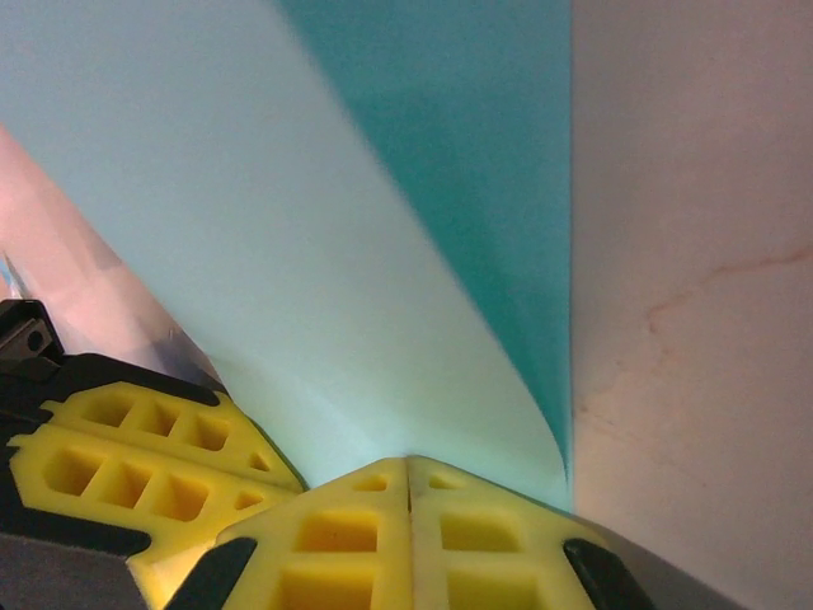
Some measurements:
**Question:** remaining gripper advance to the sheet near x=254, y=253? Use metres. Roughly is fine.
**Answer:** around 0.03 m

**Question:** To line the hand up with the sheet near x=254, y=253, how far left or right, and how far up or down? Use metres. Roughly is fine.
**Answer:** left: 0.03 m, up: 0.04 m

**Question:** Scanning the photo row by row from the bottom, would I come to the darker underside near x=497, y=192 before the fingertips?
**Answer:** no

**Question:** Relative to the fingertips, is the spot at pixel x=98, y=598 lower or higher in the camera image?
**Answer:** lower

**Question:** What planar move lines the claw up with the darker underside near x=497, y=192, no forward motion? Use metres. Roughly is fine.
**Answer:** right: 0.01 m, up: 0.06 m

